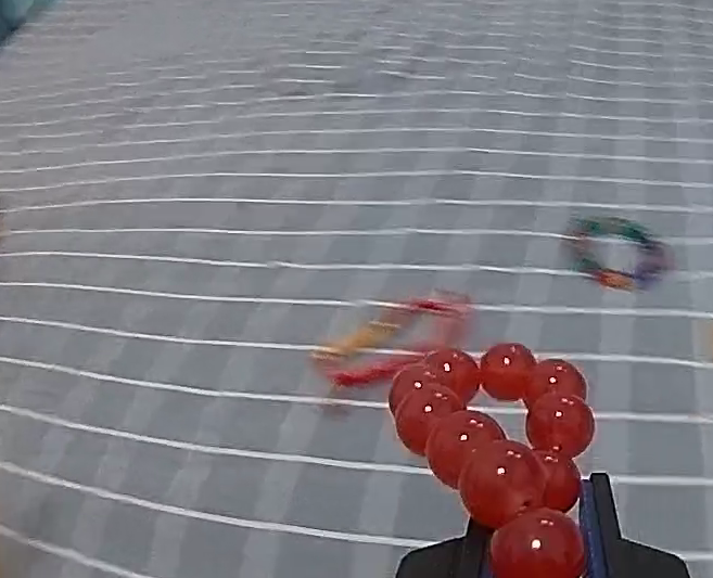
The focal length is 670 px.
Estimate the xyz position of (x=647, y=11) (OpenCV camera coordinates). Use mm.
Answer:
(327, -342, 695)

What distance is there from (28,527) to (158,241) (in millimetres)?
237

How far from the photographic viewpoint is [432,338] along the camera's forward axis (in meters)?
0.35

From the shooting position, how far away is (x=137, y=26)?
94.7 centimetres

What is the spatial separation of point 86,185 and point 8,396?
0.854 feet

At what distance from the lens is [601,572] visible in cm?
8.2

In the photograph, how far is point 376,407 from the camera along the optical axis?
325 mm

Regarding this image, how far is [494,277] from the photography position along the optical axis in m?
0.39

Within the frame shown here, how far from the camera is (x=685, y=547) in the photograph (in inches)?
9.21

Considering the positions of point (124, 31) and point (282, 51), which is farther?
point (124, 31)

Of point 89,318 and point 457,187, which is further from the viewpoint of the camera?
point 457,187

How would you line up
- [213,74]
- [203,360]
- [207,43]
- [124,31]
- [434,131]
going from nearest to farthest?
[203,360], [434,131], [213,74], [207,43], [124,31]

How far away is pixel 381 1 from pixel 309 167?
412 millimetres

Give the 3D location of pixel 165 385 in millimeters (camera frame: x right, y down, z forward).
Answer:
(-111, 52, 368)

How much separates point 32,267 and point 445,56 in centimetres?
44.9

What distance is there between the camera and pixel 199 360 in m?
0.38

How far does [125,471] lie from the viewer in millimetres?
327

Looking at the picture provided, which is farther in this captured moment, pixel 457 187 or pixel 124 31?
pixel 124 31

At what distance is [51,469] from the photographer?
0.34m

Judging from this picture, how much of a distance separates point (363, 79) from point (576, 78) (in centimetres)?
21.2

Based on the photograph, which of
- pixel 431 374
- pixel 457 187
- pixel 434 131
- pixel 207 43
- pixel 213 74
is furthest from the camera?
pixel 207 43

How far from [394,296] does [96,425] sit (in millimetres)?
190

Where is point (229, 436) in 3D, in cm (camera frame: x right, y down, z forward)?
(-6.7, 7.2, 33.0)
